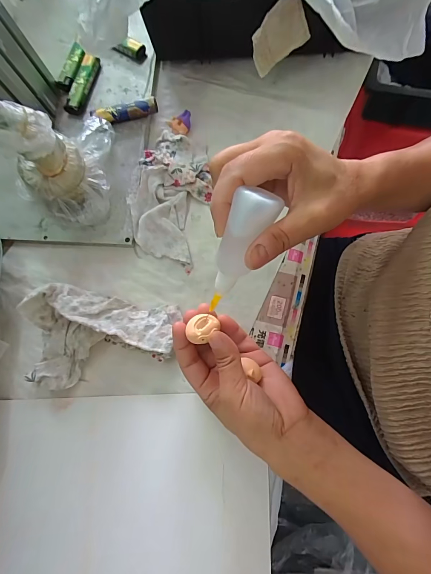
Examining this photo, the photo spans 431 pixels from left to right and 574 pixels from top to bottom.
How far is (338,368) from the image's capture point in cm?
43.7

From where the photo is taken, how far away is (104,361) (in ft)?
1.109

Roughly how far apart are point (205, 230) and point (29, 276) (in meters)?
0.210

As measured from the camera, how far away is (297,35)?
1.174ft

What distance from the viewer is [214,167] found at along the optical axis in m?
0.225

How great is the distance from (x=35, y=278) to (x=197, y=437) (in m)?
0.256

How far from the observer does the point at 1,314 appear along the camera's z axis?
363 mm

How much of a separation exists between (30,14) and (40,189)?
29.9 centimetres

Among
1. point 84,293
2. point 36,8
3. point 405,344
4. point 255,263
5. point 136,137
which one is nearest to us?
point 255,263

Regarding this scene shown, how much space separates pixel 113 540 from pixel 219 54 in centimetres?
55.4

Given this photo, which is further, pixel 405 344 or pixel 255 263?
pixel 405 344

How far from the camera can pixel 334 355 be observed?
0.444 m

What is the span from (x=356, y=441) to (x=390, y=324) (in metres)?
0.176

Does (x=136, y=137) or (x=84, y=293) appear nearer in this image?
(x=84, y=293)

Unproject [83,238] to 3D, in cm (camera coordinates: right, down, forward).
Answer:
(-14.9, -5.4, 36.8)

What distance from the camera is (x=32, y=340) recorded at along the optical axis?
0.351 metres

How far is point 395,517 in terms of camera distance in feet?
0.765

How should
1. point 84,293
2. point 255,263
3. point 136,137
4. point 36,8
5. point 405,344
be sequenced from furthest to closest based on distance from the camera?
point 36,8 > point 136,137 > point 84,293 > point 405,344 > point 255,263

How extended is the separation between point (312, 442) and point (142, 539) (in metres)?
0.192

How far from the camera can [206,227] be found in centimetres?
36.5

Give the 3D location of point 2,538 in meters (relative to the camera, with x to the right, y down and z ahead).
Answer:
(-0.205, 0.245, 0.300)

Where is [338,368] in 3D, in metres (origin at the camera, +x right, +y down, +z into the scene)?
(0.179, 0.120, 0.437)

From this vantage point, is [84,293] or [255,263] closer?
[255,263]
